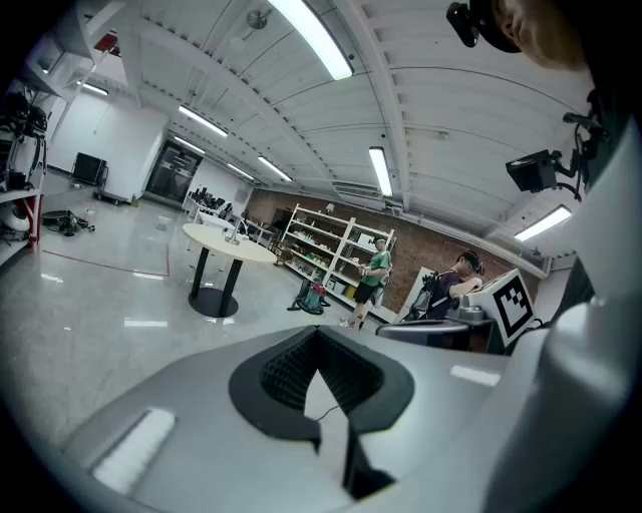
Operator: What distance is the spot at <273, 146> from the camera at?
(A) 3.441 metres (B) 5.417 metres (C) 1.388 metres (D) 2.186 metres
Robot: A
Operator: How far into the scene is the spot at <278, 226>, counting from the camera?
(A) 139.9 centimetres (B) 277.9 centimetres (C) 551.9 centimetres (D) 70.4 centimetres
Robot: C
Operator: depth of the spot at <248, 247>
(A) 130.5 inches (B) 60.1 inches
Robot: B
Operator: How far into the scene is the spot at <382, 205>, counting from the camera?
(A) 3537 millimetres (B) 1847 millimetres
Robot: A
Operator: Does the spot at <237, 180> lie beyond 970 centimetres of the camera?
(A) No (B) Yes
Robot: A
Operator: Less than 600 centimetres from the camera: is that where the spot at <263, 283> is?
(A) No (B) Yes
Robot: B
